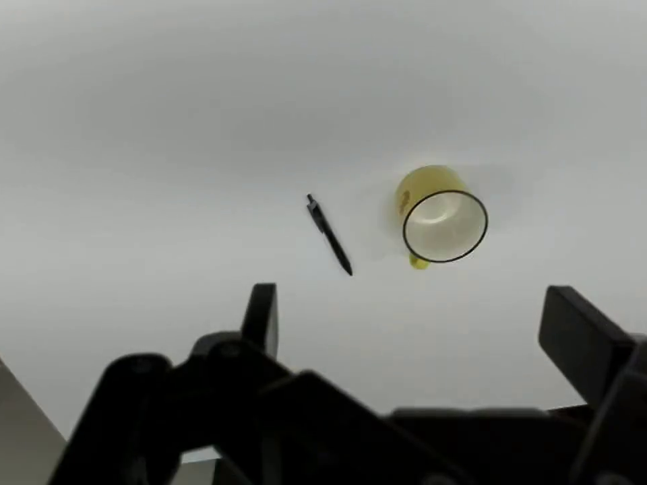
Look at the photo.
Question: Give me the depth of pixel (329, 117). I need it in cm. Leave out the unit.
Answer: 58.6

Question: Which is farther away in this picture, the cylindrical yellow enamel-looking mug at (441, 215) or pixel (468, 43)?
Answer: cylindrical yellow enamel-looking mug at (441, 215)

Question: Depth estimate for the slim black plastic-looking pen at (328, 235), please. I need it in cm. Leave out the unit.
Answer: 66.8

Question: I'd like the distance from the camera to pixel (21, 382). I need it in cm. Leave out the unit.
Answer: 80.5

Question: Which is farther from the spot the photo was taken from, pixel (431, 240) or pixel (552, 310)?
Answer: pixel (431, 240)

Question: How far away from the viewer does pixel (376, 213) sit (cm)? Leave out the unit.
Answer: 65.8

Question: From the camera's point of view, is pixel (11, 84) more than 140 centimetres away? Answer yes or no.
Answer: No

